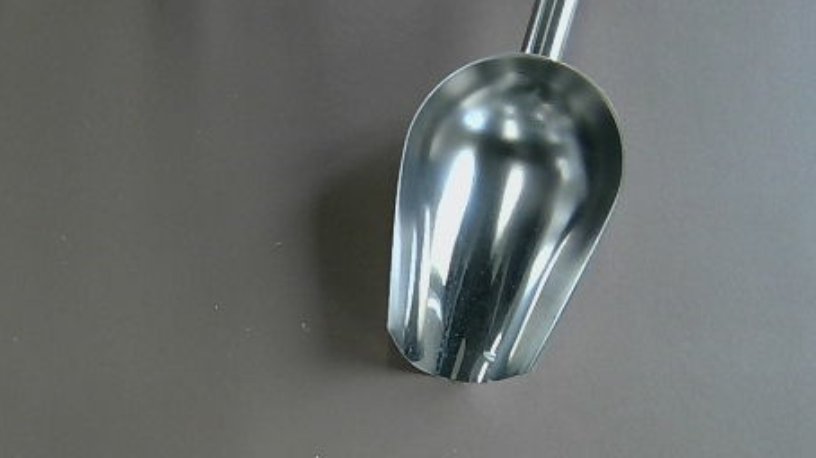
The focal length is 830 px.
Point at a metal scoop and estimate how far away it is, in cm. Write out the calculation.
Pixel: (511, 162)
Endpoints: (413, 124), (621, 150)
Span in pixels = sqrt((621 - 413)^2 + (150 - 124)^2) = 210 px
Real span: about 9.0 cm
Depth = focal length * real span / span in pixels = 830 * 9.0 / 210 = 35.6 cm
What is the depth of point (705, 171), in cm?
40.0
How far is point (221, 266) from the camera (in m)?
0.403
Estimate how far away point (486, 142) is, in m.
0.380
